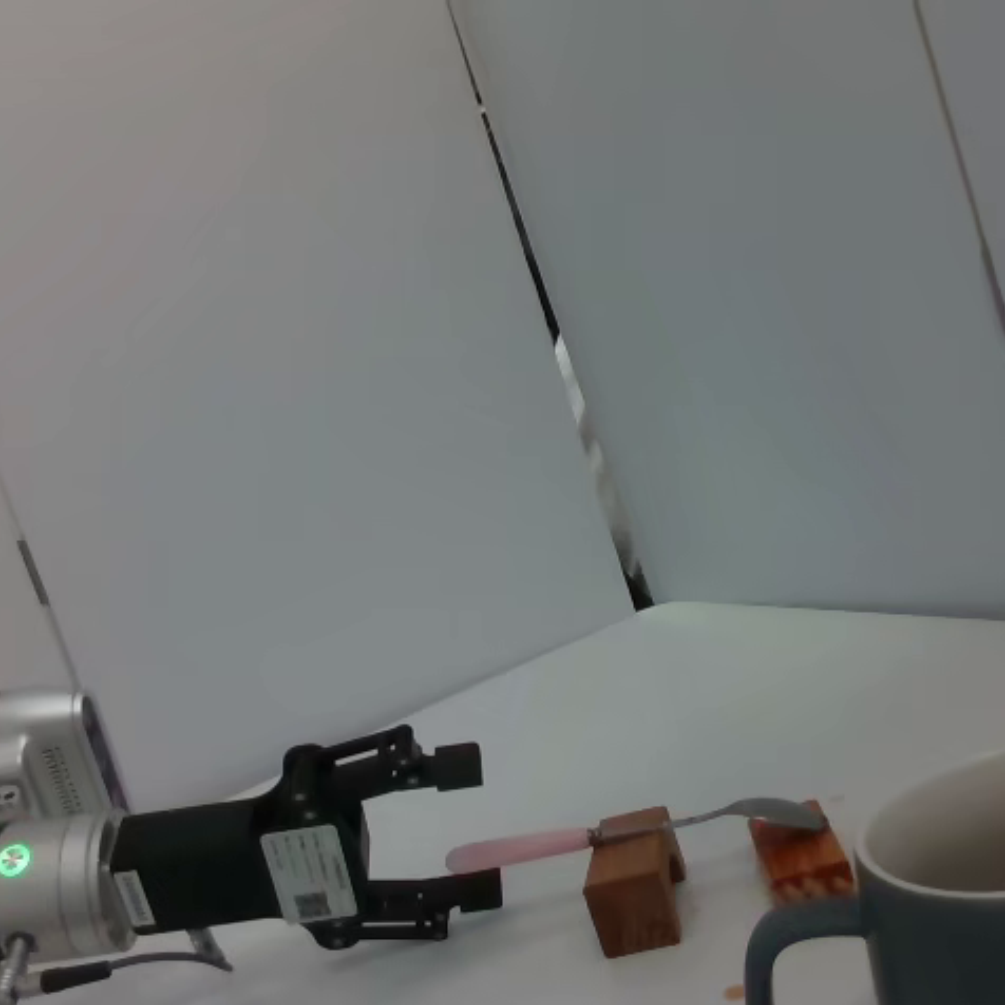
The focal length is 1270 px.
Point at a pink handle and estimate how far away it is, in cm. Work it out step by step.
Position in the image: (476, 856)
Edges: (445, 862), (587, 836)
Span in the image = √((587 − 445)² + (862 − 836)²) = 144 px
Physical span ≈ 6.2 cm
Distance from the camera = focal length × physical span ÷ span in the image = 1270 × 6.2 ÷ 144 = 54.7 cm
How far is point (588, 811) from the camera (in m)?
0.626
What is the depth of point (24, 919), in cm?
46.6
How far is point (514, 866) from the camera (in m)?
0.587
